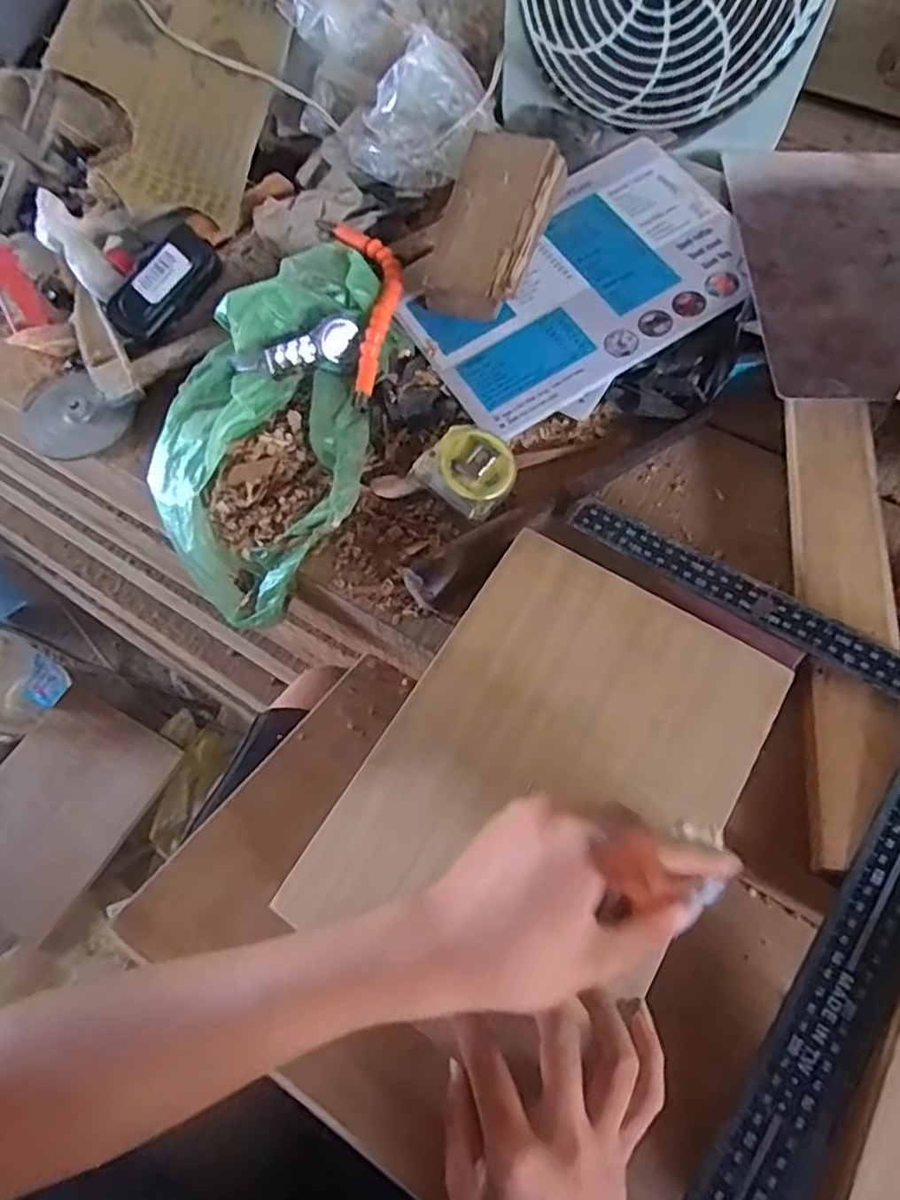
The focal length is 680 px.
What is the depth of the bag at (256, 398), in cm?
53.5
